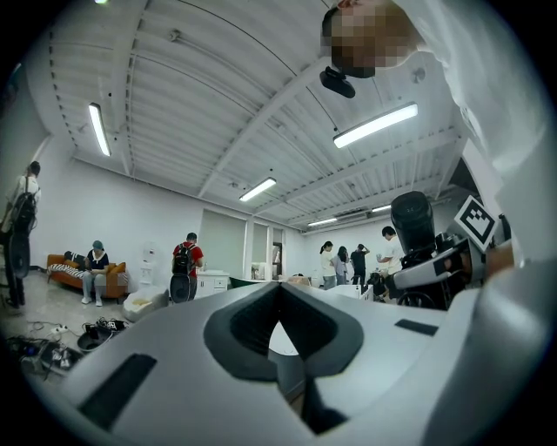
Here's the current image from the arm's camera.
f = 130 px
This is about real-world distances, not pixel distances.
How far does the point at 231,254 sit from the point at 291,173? 2.90 m
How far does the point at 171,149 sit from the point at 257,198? 2.41 m
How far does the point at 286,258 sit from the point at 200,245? 2.97 m
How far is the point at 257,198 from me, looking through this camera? 3.70 m
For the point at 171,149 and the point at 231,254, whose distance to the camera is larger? the point at 231,254
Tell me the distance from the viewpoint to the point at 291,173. 2.67 m
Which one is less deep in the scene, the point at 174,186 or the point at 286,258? the point at 174,186
